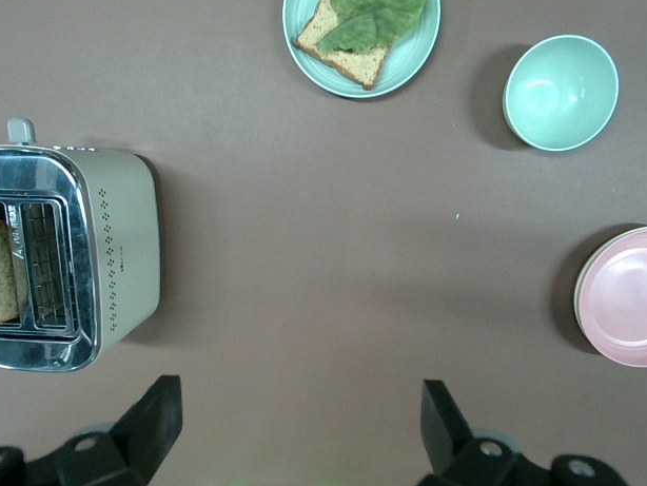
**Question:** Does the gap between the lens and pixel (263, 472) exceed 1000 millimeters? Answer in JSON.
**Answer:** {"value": false}

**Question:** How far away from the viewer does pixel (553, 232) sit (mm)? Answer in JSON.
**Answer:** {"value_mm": 574}

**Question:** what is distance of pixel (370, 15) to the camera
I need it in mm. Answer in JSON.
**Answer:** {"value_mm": 503}

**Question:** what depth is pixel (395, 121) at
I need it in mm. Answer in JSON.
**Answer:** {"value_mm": 555}

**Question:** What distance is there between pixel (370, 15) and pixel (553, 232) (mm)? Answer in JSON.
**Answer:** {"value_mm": 385}

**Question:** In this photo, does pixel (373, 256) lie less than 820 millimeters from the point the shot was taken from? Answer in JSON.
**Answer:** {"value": true}

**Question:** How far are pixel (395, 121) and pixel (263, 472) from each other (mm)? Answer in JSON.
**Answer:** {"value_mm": 594}

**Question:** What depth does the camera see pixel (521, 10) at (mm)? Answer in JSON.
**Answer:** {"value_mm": 520}

